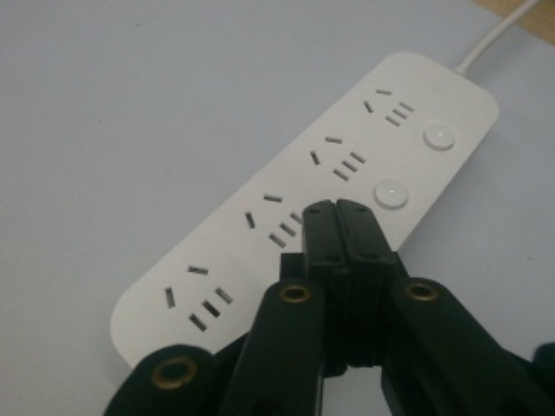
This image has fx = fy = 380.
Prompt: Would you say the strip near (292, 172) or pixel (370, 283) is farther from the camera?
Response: the strip near (292, 172)

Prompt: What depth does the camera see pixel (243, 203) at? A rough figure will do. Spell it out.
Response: sixteen centimetres

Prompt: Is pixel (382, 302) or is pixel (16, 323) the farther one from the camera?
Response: pixel (16, 323)

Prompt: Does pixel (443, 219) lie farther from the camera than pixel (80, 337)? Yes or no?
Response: yes

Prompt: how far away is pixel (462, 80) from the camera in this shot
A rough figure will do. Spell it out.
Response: nineteen centimetres

